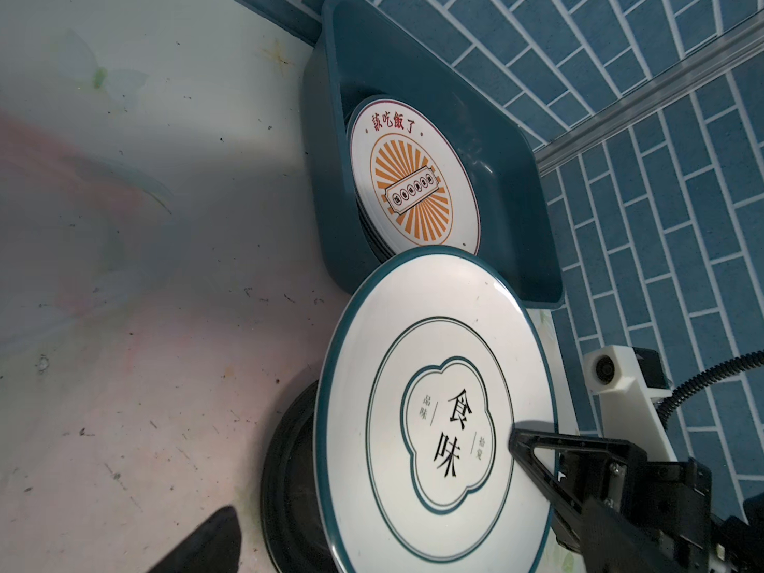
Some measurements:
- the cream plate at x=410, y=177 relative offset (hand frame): Right 1 cm, up 5 cm, forward 32 cm.
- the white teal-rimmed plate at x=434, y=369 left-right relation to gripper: Right.
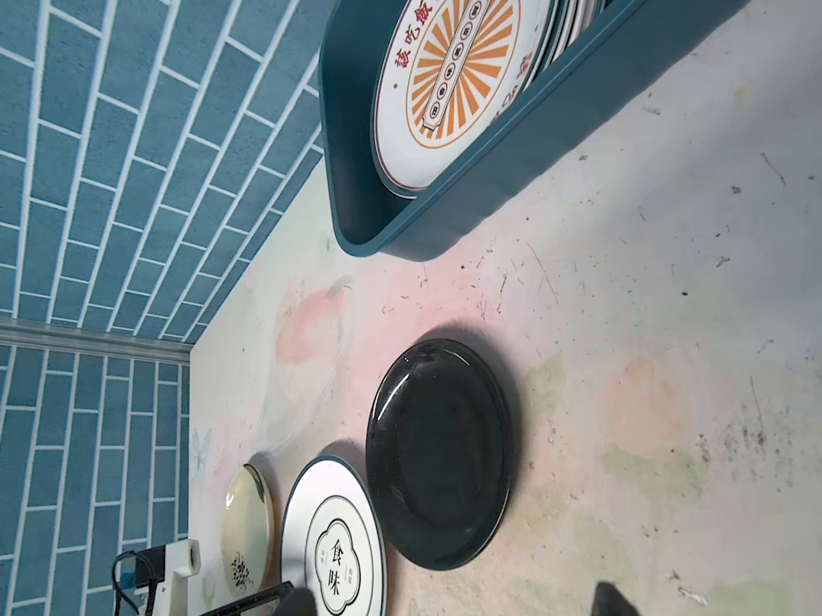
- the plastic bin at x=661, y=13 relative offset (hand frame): Right 10 cm, up 13 cm, forward 17 cm.
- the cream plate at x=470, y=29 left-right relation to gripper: Right.
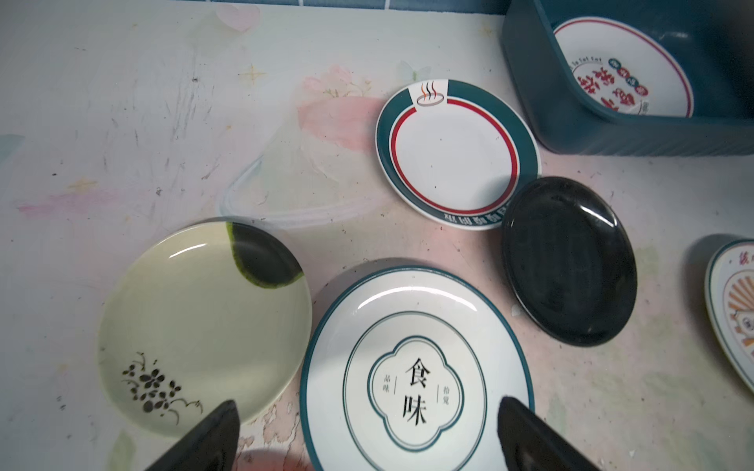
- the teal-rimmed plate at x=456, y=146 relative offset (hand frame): Right 11 cm, up 6 cm, forward 26 cm.
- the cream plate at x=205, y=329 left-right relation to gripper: Left.
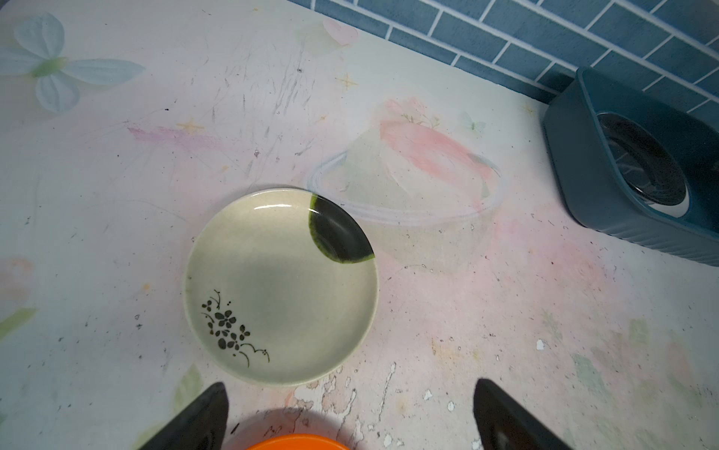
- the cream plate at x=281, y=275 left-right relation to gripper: Left.
